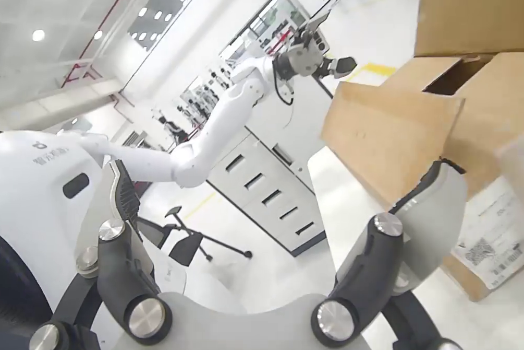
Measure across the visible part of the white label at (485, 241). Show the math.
True size: about 8.0 cm
Opposite edges: (461, 262), (521, 213)
Apparent size = sqrt((521 - 461)^2 + (262 - 213)^2) = 77 px
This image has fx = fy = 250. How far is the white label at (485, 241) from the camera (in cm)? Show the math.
Depth = focal length * true size / apparent size = 250 * 8.0 / 77 = 26.0 cm
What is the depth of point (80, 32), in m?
4.604
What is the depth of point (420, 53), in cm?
42.9
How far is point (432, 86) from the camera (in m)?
0.369
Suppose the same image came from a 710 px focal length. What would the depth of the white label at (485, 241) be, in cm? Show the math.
Depth = focal length * true size / apparent size = 710 * 8.0 / 77 = 73.8 cm
